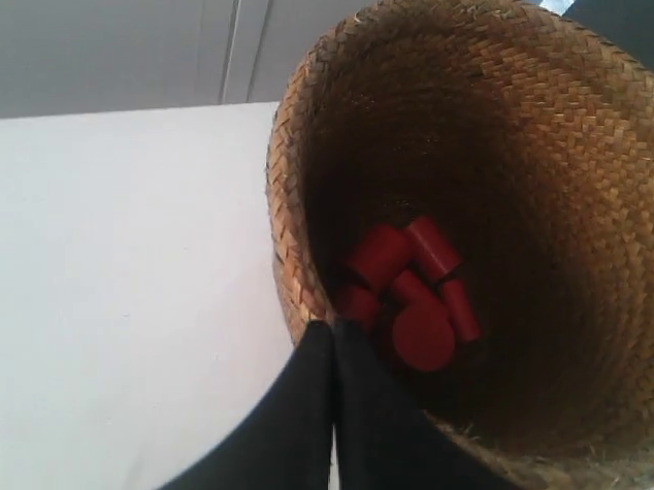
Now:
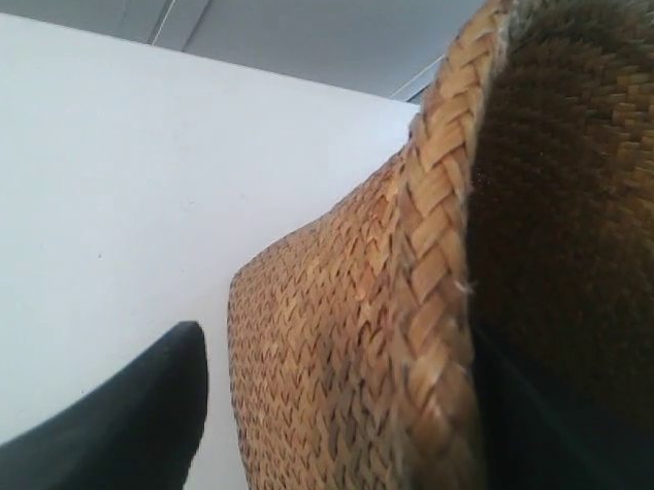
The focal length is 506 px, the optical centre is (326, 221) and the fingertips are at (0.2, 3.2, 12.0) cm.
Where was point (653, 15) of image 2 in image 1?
[459, 7]
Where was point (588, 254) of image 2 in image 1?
[523, 175]
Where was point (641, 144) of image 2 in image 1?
[514, 86]
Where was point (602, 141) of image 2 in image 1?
[489, 91]
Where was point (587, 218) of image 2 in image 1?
[511, 148]
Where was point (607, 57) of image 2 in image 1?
[449, 38]
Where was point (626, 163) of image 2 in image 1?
[513, 101]
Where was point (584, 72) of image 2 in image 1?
[441, 51]
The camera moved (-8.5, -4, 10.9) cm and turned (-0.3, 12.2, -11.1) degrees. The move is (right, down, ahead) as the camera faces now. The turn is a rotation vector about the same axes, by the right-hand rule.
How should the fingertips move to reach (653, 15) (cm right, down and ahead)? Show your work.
In image 1: (459, 7)
Lens distortion: small
With the camera's turn undone = (459, 7) rotated by (0.3, -12.2, 11.1) degrees = (386, 31)
Parallax in x = 386 - 653 = -267 px
Pixels from centre = 386 - 326 = 60 px
Depth = (focal length * move right - pixels from centre * move ahead) / parallax = (506 * (-8.5) - 60 * 10.9) / (-267) = (-4301 - 654) / (-267) = -4955 / (-267) = 18.6 cm
Right of the camera ~ 11.9 cm
Down from the camera ~ -7.4 cm
Offset = (right, down, depth) - fingertips = (11.9, -7.4, 18.6) - (0.2, 3.2, 12.0) = (11.7, -10.6, 6.6) cm
Would the fingertips close on that exact spot? no
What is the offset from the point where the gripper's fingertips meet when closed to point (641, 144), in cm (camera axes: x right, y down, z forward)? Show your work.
In image 1: (514, 86)
Lens distortion: small
With the camera's turn undone = (514, 86) rotated by (0.3, -12.2, 11.1) degrees = (420, 118)
Parallax in x = 420 - 641 = -221 px
Pixels from centre = 420 - 326 = 94 px
Depth = (focal length * move right - pixels from centre * move ahead) / parallax = (506 * (-8.5) - 94 * 10.9) / (-221) = (-4301 - 1024.6) / (-221) = -5325.6 / (-221) = 24.1 cm
Right of the camera ~ 14.8 cm
Down from the camera ~ -3.6 cm
Offset = (right, down, depth) - fingertips = (14.8, -3.6, 24.1) - (0.2, 3.2, 12.0) = (14.6, -6.8, 12.1) cm
Would the fingertips close on that exact spot? no
